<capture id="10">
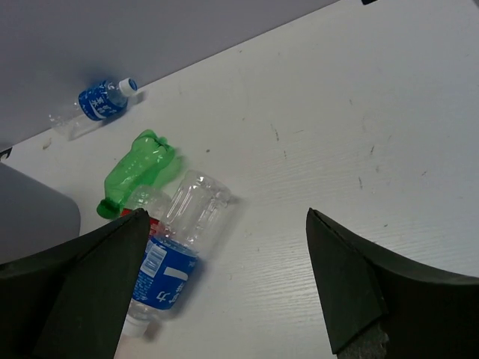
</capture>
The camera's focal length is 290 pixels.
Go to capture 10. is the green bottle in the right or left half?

Left.

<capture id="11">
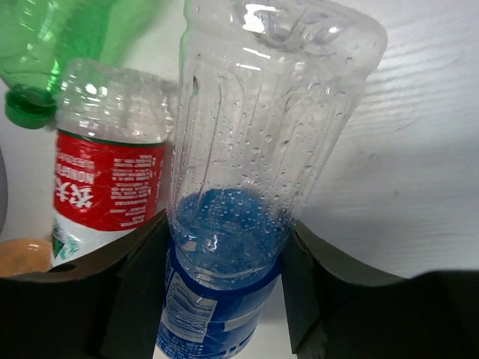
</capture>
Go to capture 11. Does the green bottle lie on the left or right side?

Left.

